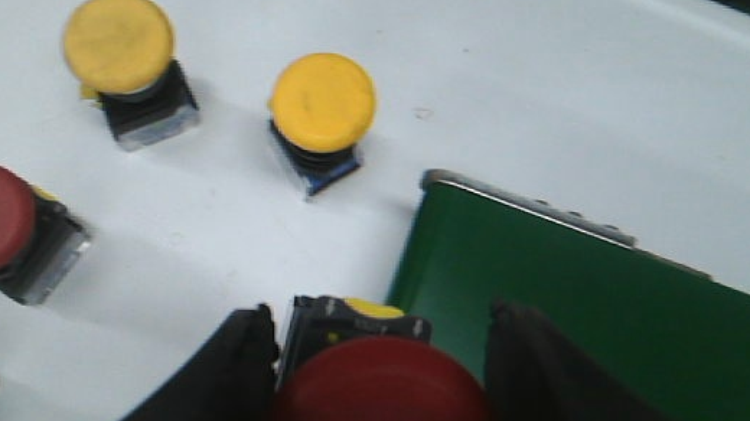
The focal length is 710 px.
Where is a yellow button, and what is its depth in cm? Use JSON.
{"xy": [118, 42], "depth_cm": 24.9}
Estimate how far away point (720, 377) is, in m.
0.255
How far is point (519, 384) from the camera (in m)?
0.108
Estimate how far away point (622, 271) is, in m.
0.258
